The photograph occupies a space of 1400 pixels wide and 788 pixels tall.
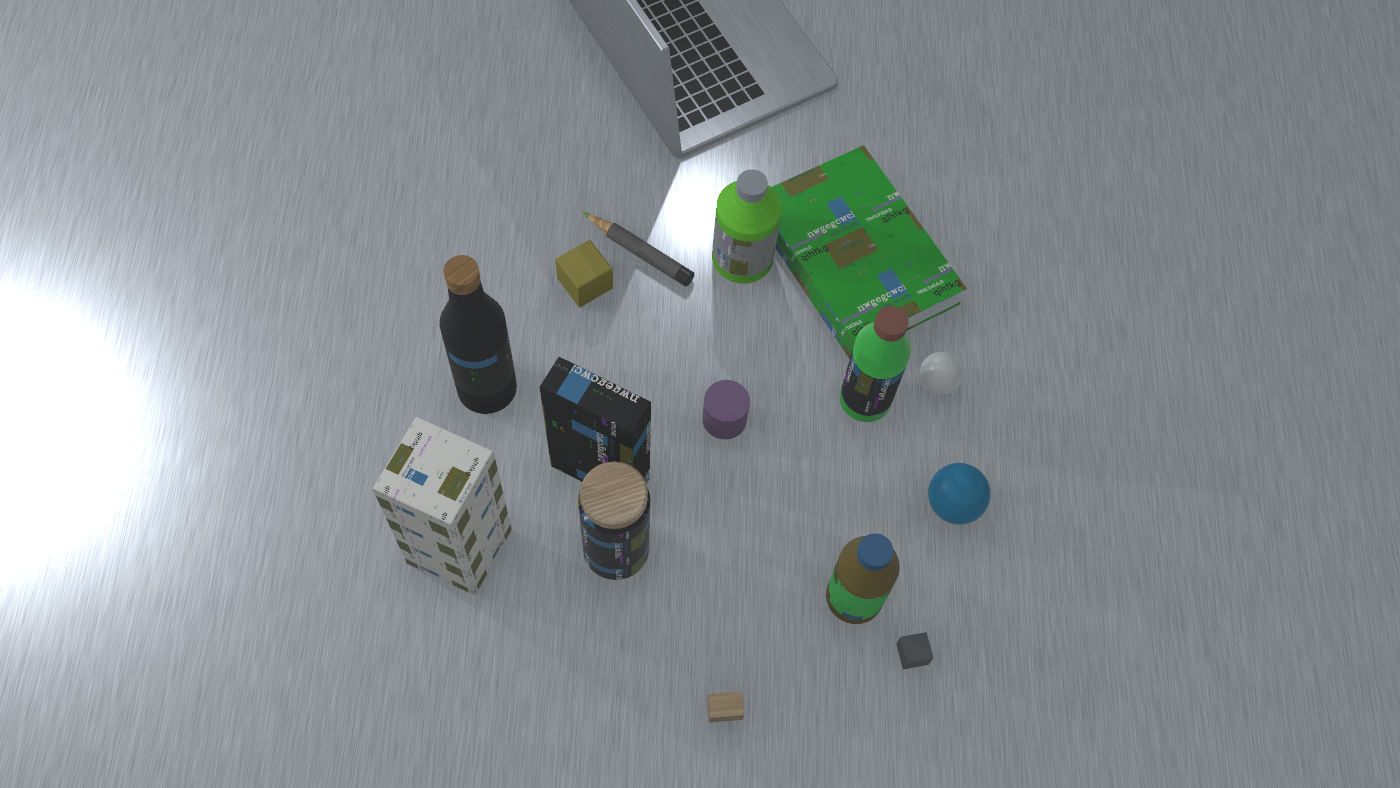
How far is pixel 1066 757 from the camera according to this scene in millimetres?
1281

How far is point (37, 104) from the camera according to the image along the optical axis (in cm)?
154.1

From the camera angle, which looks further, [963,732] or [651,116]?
[651,116]

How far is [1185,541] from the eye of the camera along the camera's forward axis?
137.6 centimetres

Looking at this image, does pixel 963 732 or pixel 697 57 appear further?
pixel 697 57

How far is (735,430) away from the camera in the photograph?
1.389 metres

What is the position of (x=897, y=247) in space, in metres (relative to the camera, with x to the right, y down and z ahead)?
(0.206, -0.153, 1.469)

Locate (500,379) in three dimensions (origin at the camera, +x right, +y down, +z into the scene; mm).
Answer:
(-191, -14, 1352)

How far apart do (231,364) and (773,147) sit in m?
0.619

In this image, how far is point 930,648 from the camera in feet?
4.246

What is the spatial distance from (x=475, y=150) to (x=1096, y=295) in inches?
27.00

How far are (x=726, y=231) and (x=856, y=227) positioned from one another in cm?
15.6

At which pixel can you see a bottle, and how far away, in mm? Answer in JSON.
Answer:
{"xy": [476, 340], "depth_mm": 1272}

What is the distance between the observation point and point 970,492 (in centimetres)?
132.7

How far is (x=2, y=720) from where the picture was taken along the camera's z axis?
125.7 centimetres

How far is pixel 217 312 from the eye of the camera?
144.1 centimetres

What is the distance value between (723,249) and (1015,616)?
18.23 inches

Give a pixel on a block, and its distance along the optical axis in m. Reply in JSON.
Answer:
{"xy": [914, 650], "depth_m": 1.293}

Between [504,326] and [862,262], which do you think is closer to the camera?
[504,326]
